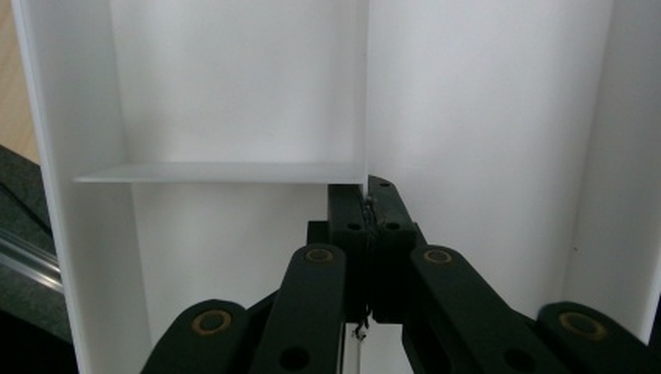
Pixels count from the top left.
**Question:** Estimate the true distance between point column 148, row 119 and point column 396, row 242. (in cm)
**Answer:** 15.4

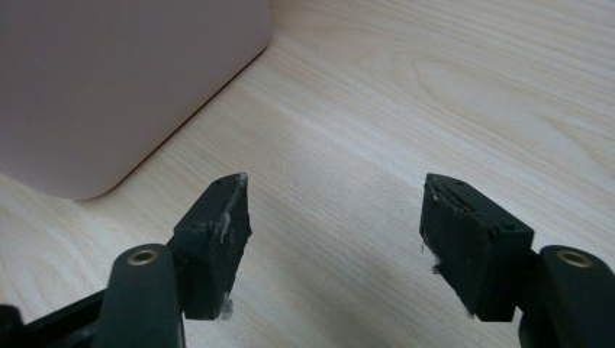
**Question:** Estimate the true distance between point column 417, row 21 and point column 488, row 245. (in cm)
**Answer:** 16.9

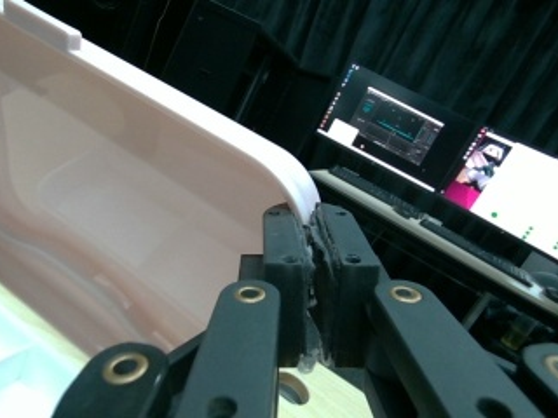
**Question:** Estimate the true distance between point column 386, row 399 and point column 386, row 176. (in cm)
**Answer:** 197.6

